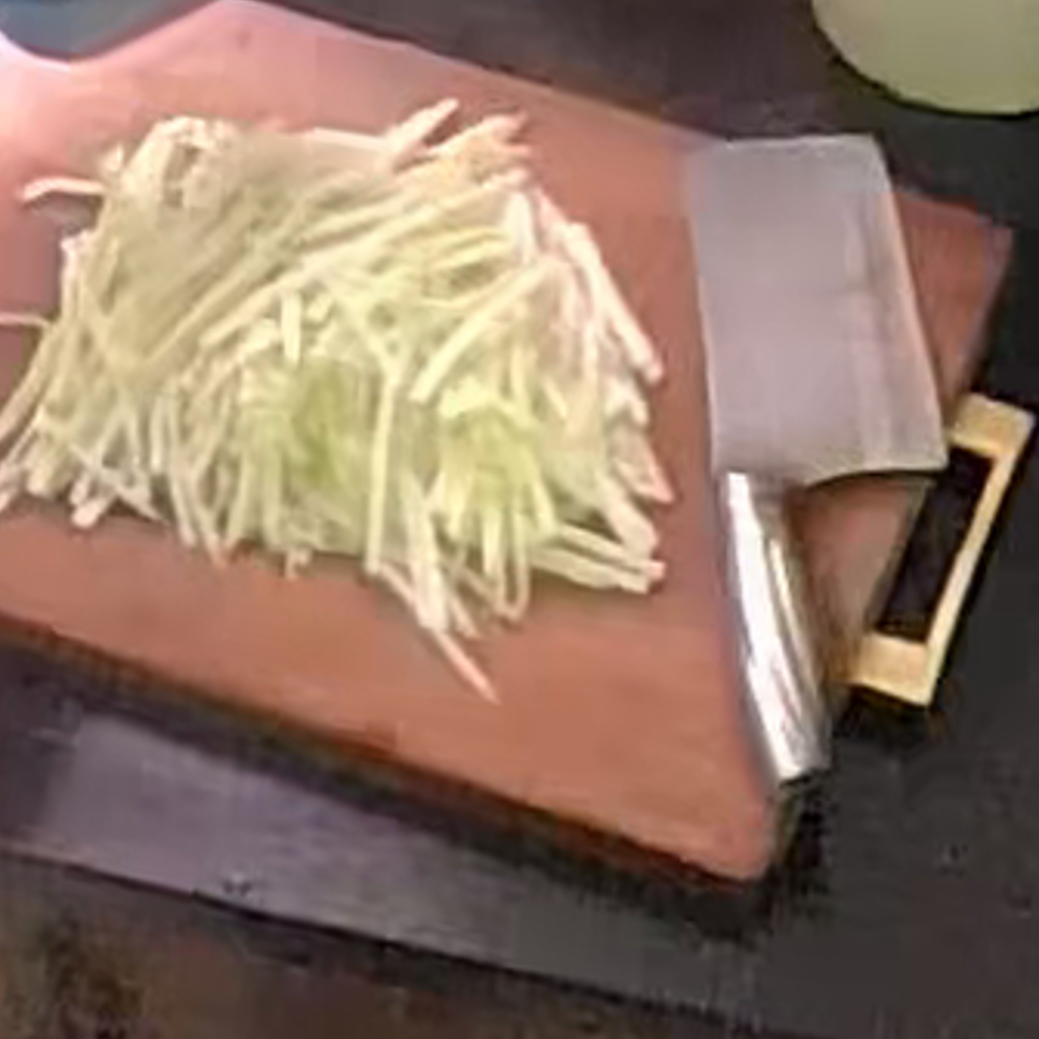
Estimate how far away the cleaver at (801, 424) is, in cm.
80.1
